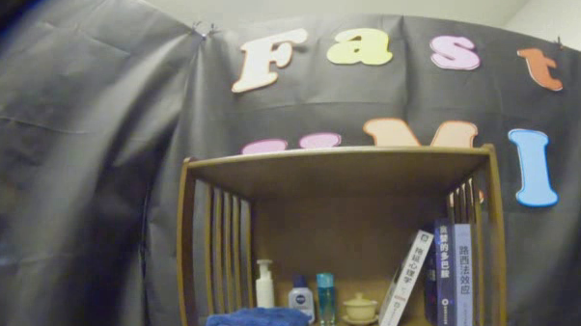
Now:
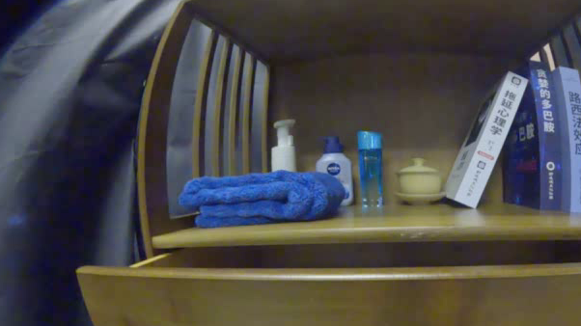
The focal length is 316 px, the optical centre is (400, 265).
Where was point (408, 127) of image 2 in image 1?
[353, 258]
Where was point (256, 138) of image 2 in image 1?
[243, 262]
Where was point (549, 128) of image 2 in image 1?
[445, 275]
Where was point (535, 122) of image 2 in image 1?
[435, 270]
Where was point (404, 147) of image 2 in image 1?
[350, 279]
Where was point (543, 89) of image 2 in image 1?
[443, 243]
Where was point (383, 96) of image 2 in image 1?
[335, 236]
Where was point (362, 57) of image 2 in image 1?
[320, 200]
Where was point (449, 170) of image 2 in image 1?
[383, 293]
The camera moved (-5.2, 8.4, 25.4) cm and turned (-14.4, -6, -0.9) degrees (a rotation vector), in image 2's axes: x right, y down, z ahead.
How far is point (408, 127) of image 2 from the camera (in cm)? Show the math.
In image 1: (353, 258)
Lens distortion: too large to triangulate
Estimated depth: about 56.3 cm
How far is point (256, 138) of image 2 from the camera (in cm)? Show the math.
In image 1: (243, 262)
Lens distortion: too large to triangulate
Estimated depth: about 50.2 cm
